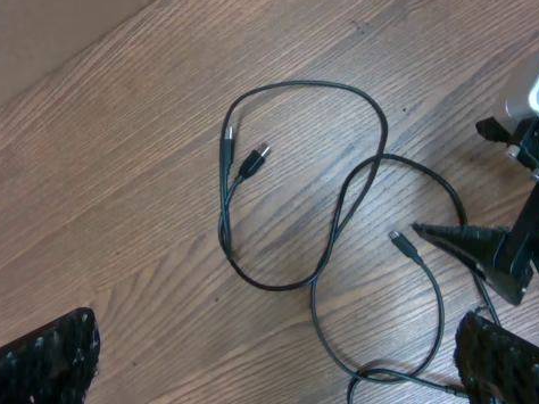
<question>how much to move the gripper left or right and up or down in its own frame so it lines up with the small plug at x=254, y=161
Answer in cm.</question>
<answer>Left 3 cm, then down 6 cm.</answer>
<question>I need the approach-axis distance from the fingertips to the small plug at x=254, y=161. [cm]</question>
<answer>28 cm.</answer>
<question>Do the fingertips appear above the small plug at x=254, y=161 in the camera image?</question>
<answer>No.</answer>
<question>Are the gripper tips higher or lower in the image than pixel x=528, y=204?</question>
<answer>Lower.</answer>
